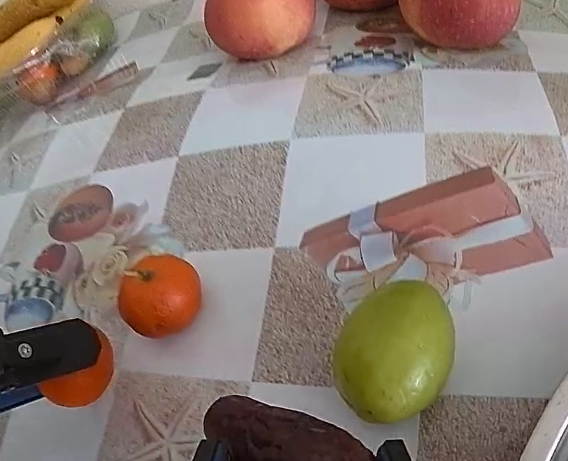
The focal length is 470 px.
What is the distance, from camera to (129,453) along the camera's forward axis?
169 millimetres

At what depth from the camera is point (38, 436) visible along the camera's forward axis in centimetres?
18.5

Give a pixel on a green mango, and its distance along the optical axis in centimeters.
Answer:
(392, 352), 13.1 centimeters

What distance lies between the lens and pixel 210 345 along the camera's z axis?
0.188 meters

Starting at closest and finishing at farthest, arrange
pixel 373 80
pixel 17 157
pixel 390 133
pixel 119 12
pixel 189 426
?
pixel 189 426, pixel 390 133, pixel 373 80, pixel 17 157, pixel 119 12

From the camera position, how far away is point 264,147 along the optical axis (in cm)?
23.8

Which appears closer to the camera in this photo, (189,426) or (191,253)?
(189,426)

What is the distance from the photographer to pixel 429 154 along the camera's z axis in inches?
8.05

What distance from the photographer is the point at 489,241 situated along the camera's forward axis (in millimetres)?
174

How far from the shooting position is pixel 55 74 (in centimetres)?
37.2

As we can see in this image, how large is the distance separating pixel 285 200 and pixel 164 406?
0.105 metres

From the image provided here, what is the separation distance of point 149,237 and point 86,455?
11.0cm

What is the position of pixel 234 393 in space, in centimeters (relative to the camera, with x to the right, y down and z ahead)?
(-2.0, 6.2, 17.2)

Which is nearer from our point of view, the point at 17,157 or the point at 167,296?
the point at 167,296

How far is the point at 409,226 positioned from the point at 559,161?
76 mm

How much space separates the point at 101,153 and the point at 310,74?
0.455 feet

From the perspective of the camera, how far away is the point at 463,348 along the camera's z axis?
156mm

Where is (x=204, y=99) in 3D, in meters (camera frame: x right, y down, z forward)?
(-0.049, -0.082, 0.283)
